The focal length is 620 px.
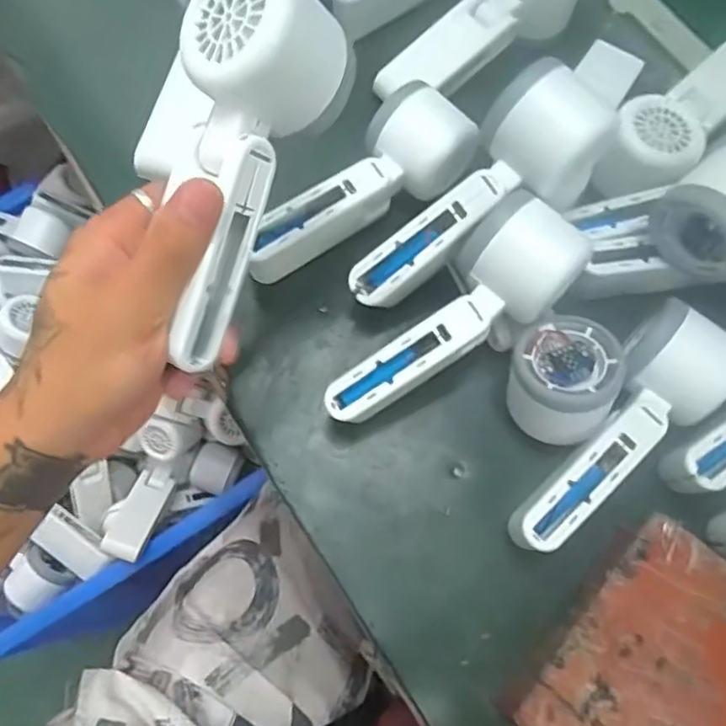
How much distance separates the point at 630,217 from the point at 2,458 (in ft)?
1.181

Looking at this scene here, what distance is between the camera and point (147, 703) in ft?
1.475

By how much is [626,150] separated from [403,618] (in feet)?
1.014

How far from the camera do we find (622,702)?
0.296 meters

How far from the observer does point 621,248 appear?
373 millimetres

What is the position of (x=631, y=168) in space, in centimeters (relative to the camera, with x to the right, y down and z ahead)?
(16.6, -12.0, 38.1)

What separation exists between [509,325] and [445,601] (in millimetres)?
164

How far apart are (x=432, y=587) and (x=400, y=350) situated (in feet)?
0.445

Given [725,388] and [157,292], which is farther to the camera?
[725,388]

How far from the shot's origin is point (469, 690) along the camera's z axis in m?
0.333

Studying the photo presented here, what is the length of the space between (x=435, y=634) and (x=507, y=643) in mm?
39

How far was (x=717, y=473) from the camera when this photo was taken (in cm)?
33.4

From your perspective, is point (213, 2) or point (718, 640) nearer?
point (213, 2)

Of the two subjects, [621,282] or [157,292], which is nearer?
[157,292]

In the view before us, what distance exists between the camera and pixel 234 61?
23.7 centimetres

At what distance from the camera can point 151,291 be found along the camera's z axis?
0.820 feet

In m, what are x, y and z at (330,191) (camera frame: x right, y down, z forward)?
(-0.020, -0.104, 0.376)

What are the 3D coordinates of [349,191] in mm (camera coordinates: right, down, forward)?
(-8, -104, 376)

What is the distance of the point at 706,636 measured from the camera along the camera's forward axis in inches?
12.04

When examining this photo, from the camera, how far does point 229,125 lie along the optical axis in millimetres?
256

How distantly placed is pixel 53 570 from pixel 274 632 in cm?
32.6

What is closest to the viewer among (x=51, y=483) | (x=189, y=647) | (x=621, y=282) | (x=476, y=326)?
(x=51, y=483)

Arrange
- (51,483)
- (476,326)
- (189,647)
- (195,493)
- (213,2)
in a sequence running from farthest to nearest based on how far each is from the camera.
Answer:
1. (195,493)
2. (189,647)
3. (476,326)
4. (51,483)
5. (213,2)
